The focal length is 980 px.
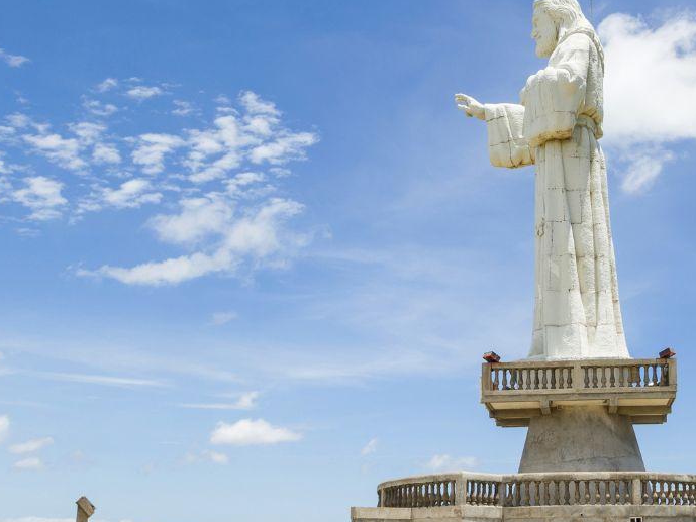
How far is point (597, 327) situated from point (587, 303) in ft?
2.62

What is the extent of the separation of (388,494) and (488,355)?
209 inches

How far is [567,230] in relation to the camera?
98.7 ft

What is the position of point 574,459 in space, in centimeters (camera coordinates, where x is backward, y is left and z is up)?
(-2761, -630, -556)

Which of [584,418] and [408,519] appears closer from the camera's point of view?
[408,519]

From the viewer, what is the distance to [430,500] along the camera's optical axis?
23755 millimetres

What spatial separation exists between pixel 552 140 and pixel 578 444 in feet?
30.9

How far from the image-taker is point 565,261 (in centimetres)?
2981

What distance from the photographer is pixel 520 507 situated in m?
23.9

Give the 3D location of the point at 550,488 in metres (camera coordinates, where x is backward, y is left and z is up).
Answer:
(-24.20, -4.94, -5.57)

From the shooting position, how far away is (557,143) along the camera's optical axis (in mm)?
30849

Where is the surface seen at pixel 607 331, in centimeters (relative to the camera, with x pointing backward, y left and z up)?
(-2927, -764, -209)

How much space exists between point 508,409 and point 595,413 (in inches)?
96.9

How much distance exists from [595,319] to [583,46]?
27.7 ft

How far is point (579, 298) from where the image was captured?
29548mm

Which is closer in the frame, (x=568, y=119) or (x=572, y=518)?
(x=572, y=518)

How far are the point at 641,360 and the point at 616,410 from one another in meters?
1.73

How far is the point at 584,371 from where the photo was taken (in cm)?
2730

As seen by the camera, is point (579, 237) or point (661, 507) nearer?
point (661, 507)

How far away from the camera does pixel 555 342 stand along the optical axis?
2904 centimetres

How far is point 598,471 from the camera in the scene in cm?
2680
